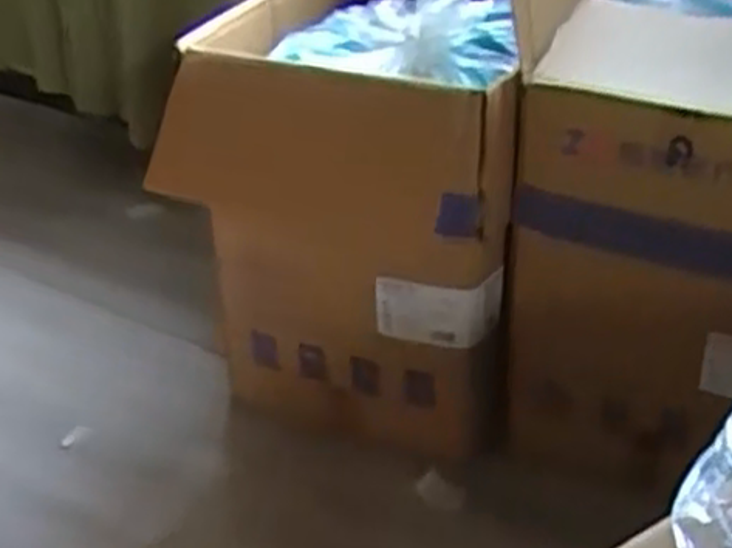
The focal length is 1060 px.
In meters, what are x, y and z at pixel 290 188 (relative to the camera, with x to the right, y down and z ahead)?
(-0.100, -0.114, 1.421)

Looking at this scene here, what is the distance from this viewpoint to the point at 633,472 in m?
1.389

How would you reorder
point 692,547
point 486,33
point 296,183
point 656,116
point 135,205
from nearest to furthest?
point 692,547, point 656,116, point 296,183, point 486,33, point 135,205

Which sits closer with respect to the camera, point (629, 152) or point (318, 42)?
point (629, 152)

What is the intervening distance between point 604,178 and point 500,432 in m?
0.391

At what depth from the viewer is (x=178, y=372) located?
5.634 ft

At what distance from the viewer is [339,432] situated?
5.039ft

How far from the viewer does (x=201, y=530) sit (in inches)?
55.77

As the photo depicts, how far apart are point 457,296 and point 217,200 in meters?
0.356

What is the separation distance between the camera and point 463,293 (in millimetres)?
1466

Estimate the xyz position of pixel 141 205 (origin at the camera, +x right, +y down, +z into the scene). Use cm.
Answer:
(-45.9, -14.0, 220.1)

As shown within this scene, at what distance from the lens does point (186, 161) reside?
1450mm

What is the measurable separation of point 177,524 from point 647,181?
0.764 metres

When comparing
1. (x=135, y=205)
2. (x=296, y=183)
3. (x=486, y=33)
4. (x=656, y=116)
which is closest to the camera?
(x=656, y=116)

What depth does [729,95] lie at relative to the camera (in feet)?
4.608

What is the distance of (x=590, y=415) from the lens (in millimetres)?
1430

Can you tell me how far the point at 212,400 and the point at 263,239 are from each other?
0.934ft

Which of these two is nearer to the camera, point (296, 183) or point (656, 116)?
point (656, 116)

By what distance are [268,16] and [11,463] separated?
2.577 ft

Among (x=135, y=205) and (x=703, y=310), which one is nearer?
(x=703, y=310)

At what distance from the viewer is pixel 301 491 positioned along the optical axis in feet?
4.828

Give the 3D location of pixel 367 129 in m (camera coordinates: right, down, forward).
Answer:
(0.002, -0.176, 1.307)

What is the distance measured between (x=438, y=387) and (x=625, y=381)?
0.890ft
